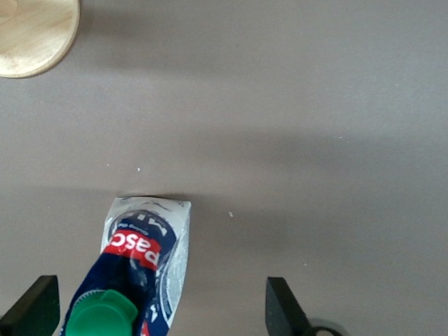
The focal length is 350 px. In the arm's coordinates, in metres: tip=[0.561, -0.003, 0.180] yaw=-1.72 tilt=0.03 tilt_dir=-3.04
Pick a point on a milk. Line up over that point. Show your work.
Milk: pixel (129, 291)
Where the gripper would land: (165, 267)
Offset right in the picture ~ -0.017 m
Offset up in the picture ~ -0.001 m
Picture right, in the arm's axes = (cos(yaw), sin(yaw)) = (cos(-1.72), sin(-1.72)) = (-0.149, -0.989)
Picture up, in the arm's axes = (-sin(yaw), cos(yaw)) = (0.989, -0.149)
Move = offset right * picture right + offset up * picture up = -0.017 * (-0.149, -0.989) + (-0.001) * (0.989, -0.149) = (0.002, 0.017) m
Target = tip + move = (0.561, -0.003) + (0.002, 0.017) = (0.563, 0.014) m
Distance to move = sqrt(0.002**2 + 0.017**2) = 0.017 m
Lined up before the move (within 0.02 m)? 0.017 < 0.02, so yes
